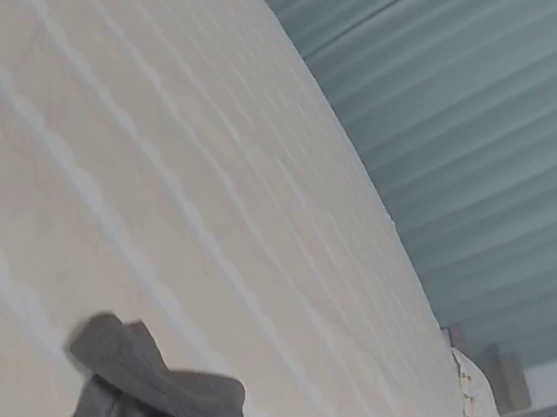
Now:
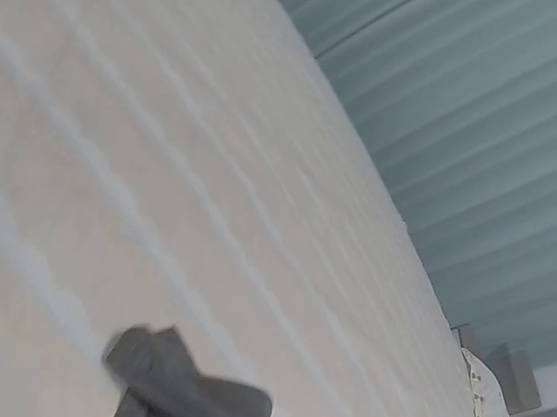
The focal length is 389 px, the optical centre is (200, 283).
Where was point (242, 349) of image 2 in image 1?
[214, 345]
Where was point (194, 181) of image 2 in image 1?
[166, 175]
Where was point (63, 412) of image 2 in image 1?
[16, 408]
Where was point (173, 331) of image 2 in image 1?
[140, 325]
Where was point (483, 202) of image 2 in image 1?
[472, 201]
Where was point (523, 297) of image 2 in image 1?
[513, 296]
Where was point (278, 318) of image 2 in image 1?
[254, 315]
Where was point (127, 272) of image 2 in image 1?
[89, 266]
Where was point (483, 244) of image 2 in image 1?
[473, 243]
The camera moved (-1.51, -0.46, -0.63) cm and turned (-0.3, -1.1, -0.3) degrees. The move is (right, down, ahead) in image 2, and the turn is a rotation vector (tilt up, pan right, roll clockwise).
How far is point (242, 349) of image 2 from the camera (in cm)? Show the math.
Match in image 1: (214, 345)
Lens distortion: small
Without the rotation = (214, 345) rotated by (0.3, 1.1, 0.3) degrees = (221, 343)
Parallax in x = 221 − 242 = -21 px
Pixels from centre = 221 − 200 = 21 px
Depth = (focal length × move right − pixels from centre × move ahead) ÷ parallax = (389 × (-1.51) − 21 × (-0.63)) ÷ (-21) = (-587.39 − (-13.23)) ÷ (-21) = -574.16 ÷ (-21) = 27.3 cm
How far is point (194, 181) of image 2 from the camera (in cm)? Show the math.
Match in image 1: (166, 175)
Lens distortion: small
Without the rotation = (166, 175) rotated by (0.3, 1.1, 0.3) degrees = (174, 173)
Parallax in x = 174 − 194 = -20 px
Pixels from centre = 174 − 200 = -26 px
Depth = (focal length × move right − pixels from centre × move ahead) ÷ parallax = (389 × (-1.51) − (-26) × (-0.63)) ÷ (-20) = (-587.39 − 16.38) ÷ (-20) = -603.77 ÷ (-20) = 30.2 cm
